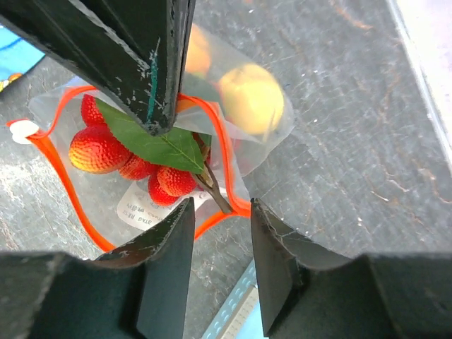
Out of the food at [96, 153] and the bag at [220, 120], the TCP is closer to the bag.
